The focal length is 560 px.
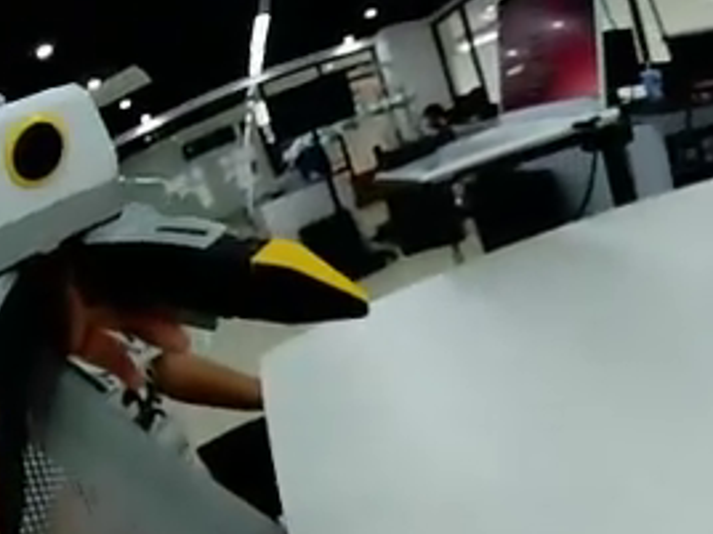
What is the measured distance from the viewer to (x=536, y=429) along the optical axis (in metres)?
0.264

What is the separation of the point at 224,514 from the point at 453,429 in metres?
0.132

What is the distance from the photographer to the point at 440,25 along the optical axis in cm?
555.3

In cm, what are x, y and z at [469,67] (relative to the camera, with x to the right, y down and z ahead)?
(97.8, -200.1, 527.5)

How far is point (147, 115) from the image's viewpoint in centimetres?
558.7

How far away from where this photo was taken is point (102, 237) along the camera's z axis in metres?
0.219

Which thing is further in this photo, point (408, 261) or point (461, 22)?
point (461, 22)

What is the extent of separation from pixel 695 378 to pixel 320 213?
3848mm

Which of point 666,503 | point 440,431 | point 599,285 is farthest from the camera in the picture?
point 599,285

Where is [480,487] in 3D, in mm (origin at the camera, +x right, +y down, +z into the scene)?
(54, 100, 237)

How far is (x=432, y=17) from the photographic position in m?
5.576

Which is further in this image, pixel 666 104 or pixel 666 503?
pixel 666 104

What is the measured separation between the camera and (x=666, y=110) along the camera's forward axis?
6.210ft

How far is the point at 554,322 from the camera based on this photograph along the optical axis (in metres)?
0.378

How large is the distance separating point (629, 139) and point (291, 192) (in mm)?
3446

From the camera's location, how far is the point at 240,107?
5.718 metres

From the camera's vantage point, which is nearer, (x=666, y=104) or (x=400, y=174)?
(x=400, y=174)

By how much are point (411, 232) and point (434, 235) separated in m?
0.193

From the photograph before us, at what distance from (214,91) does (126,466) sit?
5928 mm

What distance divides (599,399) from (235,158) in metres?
5.613

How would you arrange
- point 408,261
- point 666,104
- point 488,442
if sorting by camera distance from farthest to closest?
1. point 408,261
2. point 666,104
3. point 488,442

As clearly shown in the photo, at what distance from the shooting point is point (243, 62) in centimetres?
557.6

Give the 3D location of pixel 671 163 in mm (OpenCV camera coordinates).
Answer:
(1161, -454, 1904)
